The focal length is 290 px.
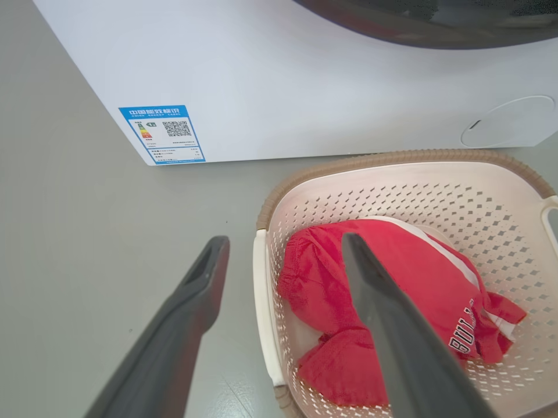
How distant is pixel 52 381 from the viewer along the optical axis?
1.082 feet

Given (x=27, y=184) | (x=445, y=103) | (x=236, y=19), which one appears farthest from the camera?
(x=27, y=184)

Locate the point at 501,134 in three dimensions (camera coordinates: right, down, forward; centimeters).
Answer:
(32.6, -10.9, 39.9)

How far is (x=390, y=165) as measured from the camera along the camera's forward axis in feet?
1.031

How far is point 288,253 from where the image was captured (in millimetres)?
343

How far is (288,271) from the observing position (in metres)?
0.337

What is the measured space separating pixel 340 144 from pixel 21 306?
19.17 inches

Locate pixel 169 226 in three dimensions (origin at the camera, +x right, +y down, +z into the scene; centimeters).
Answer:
(-16.0, 2.6, 42.2)

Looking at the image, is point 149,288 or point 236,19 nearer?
point 236,19

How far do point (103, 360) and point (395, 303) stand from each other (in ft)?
1.305

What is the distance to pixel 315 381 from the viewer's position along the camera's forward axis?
0.268 meters

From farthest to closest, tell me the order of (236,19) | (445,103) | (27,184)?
(27,184) > (445,103) > (236,19)

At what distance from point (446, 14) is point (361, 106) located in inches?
5.45

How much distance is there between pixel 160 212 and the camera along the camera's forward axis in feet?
1.417

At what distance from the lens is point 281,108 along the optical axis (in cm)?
35.2

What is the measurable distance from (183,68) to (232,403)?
377 millimetres

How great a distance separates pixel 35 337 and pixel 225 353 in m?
0.245

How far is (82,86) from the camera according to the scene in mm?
526

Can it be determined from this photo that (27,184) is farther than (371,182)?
Yes

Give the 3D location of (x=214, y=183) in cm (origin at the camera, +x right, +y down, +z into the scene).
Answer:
(-10.0, -4.1, 45.3)

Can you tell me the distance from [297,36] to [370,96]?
11.5 cm

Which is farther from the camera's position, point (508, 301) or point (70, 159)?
point (70, 159)

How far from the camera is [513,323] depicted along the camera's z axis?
0.279 metres
